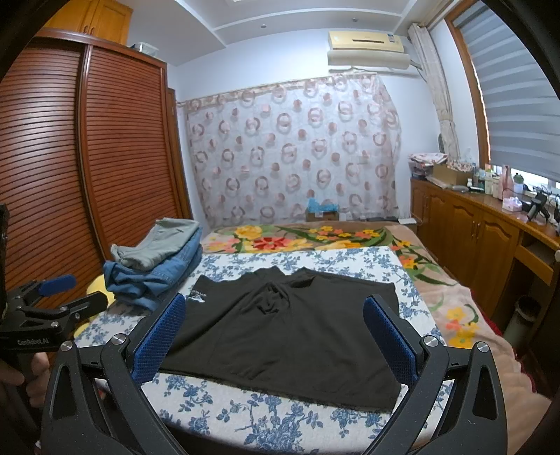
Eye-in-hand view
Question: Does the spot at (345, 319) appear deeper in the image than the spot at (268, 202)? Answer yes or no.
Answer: No.

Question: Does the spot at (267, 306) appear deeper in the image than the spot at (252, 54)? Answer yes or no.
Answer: No.

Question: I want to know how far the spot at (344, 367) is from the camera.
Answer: 0.23 metres.

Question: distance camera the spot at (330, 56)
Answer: 1.50 metres.

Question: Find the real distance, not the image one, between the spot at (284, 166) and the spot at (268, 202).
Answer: 0.42 metres.

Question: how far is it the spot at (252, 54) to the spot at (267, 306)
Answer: 2.51 metres.

